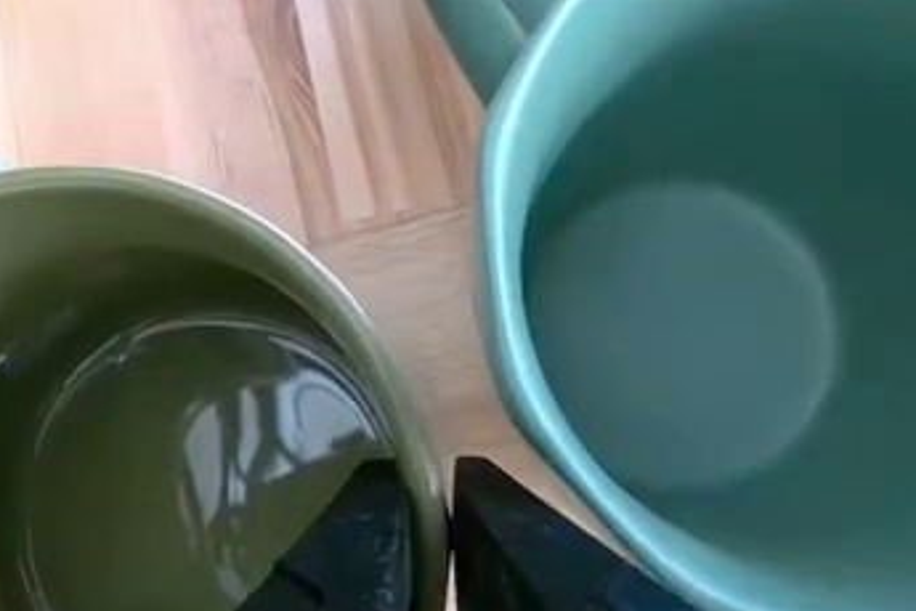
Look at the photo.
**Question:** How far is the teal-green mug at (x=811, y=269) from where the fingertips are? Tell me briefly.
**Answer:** approx 11.0 cm

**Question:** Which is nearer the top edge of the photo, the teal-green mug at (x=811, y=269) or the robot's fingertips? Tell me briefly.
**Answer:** The teal-green mug at (x=811, y=269) is nearer the top of the photo than the robot's fingertips.

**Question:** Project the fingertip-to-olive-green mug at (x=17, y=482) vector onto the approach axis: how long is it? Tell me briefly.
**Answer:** 4.6 cm more.

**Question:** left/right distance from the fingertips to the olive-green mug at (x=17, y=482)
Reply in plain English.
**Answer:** 7.3 cm to the left to line up with the olive-green mug at (x=17, y=482).

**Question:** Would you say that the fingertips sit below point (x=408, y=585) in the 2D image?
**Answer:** No.

